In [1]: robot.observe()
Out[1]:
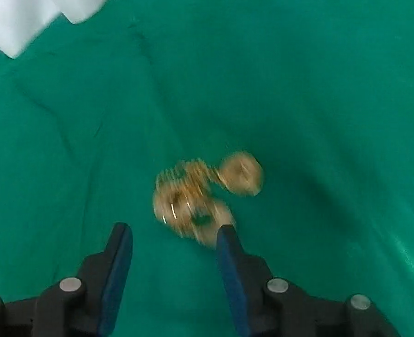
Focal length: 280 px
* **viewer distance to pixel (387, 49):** 15.4 cm.
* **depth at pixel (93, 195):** 18.7 cm.
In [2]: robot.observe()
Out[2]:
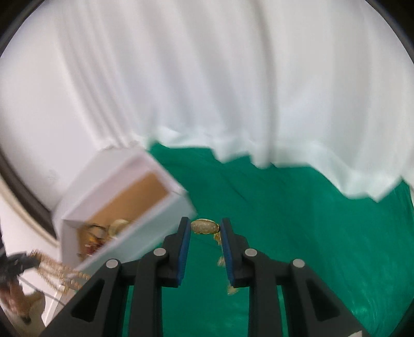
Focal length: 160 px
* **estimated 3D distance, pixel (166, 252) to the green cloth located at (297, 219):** 36.3 cm.
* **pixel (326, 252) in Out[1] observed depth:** 12.6 cm.
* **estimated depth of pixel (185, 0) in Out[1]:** 22.9 cm.
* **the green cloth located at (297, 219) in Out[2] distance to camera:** 33.3 cm.
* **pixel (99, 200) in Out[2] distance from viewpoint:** 52.8 cm.
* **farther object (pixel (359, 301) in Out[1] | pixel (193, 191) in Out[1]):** Pixel (193, 191) in Out[1].
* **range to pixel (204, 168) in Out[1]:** 16.4 cm.
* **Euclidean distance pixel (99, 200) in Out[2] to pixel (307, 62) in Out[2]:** 79.7 cm.
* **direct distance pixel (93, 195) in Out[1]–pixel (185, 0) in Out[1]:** 19.1 cm.
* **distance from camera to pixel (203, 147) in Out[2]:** 64.6 cm.
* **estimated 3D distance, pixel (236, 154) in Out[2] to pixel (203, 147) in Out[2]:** 15.6 cm.
